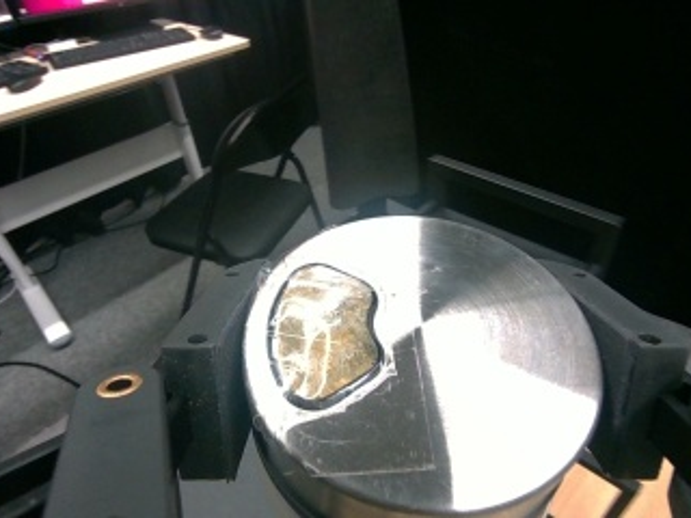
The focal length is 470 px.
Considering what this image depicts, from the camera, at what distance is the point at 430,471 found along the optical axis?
0.06m

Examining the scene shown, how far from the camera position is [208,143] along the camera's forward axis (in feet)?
7.54

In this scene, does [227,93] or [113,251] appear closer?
[113,251]

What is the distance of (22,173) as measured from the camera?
1.86 m

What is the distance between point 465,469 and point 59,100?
1496 mm

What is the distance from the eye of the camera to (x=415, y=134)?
1495mm

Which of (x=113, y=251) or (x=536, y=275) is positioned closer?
(x=536, y=275)

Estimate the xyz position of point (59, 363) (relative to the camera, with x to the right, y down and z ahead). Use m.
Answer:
(-0.882, 0.323, 1.466)

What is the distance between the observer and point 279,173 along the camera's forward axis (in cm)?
151.2

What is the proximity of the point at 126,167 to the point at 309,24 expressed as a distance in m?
0.94

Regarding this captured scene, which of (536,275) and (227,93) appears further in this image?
(227,93)

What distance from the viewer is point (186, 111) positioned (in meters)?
2.16

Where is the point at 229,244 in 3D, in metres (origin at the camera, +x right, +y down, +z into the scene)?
(-0.278, -0.034, 1.141)

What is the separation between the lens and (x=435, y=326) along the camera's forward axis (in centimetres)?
7.8

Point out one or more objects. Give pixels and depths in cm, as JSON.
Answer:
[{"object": "desk", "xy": [65, 74], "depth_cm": 140.9}, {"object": "folding chair", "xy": [227, 212], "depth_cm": 125.6}]

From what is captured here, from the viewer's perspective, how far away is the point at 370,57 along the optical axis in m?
1.37

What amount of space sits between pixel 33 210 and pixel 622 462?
6.308ft

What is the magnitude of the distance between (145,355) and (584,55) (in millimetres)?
1454
